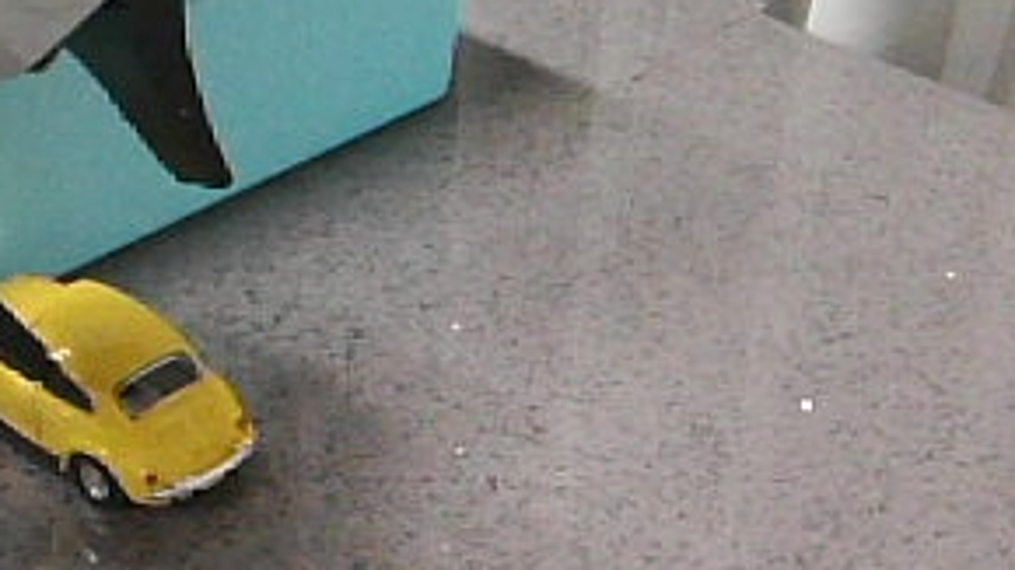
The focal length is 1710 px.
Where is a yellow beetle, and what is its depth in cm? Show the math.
Pixel: (162, 431)
Opposite edges: (42, 451), (139, 305)
Size in the image = √((139 - 42)² + (451 - 305)²) = 175 px
True size ≈ 4.8 cm
Distance from the camera = focal length · true size / size in the image = 1710 · 4.8 / 175 = 46.9 cm
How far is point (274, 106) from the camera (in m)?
0.605
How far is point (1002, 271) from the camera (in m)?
0.651
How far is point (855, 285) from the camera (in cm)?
62.8
